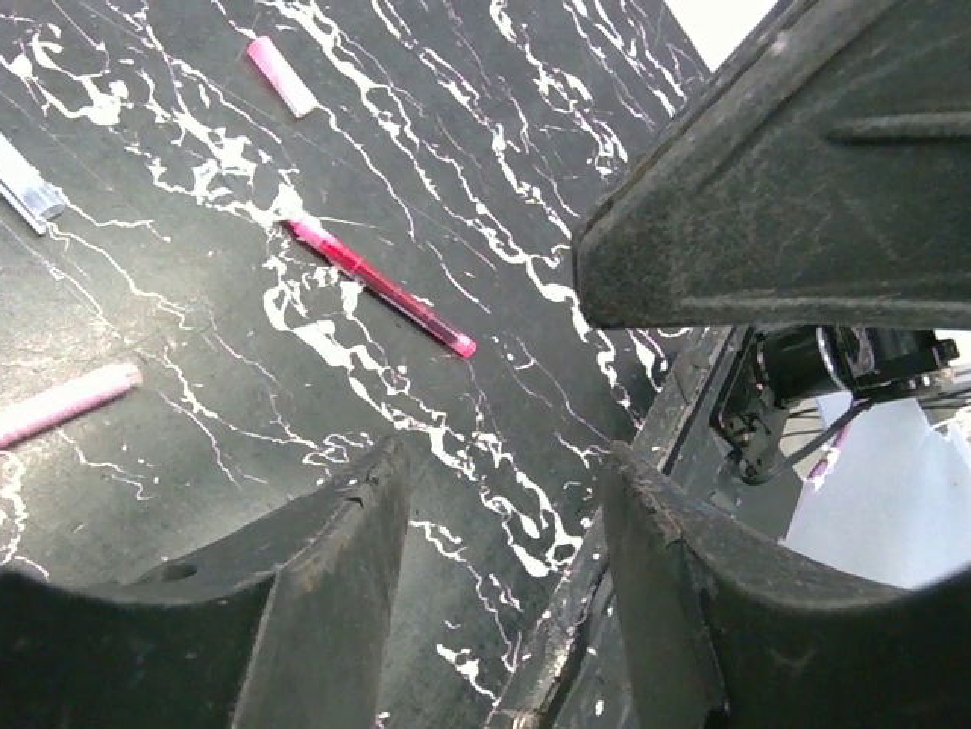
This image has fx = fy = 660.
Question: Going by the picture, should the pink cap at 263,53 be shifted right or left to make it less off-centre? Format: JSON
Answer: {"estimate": "right"}

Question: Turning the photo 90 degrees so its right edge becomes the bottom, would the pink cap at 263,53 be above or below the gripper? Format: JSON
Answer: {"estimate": "above"}

